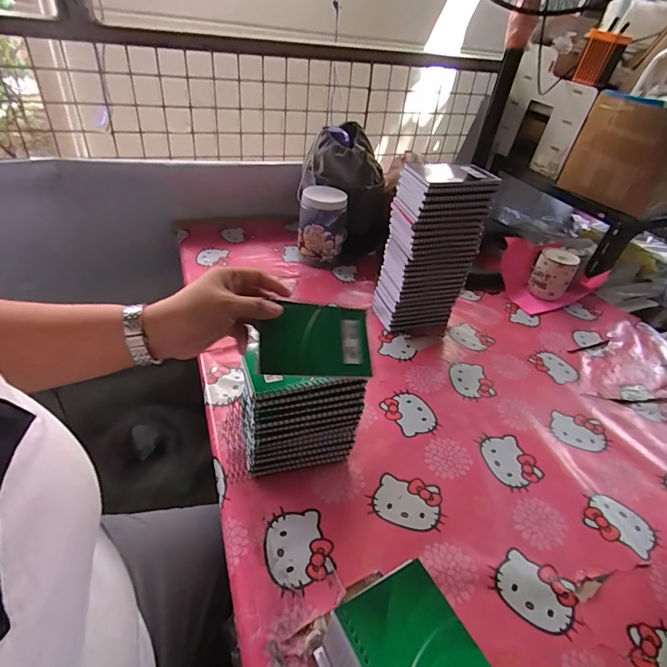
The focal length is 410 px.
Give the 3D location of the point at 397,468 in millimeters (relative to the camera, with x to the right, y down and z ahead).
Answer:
(85, 180, 550)

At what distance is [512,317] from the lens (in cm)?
86.6

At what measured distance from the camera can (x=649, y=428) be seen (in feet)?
2.133

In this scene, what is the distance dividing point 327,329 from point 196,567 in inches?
12.39

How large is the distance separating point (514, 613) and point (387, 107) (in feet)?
3.612

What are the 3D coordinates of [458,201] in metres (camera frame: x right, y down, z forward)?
(0.193, -0.204, 0.633)

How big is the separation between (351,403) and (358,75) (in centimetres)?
87.4

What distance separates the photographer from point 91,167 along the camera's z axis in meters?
0.892

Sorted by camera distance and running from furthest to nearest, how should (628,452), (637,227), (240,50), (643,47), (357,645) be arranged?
(643,47) > (637,227) > (240,50) > (628,452) > (357,645)

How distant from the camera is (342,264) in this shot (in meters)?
0.960

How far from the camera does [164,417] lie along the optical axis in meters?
1.205

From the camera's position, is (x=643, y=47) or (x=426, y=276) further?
(x=643, y=47)

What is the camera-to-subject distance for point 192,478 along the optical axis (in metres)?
1.176

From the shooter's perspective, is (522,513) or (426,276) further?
(426,276)

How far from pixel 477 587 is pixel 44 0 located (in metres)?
2.313

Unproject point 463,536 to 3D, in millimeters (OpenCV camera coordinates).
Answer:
(153, 239, 487)

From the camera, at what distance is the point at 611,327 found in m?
0.862

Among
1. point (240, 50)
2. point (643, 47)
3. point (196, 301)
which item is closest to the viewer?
point (196, 301)

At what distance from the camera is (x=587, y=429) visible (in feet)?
2.094

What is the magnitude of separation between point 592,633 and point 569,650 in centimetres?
3.6

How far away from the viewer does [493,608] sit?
1.419 feet

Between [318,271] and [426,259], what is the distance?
0.293 m
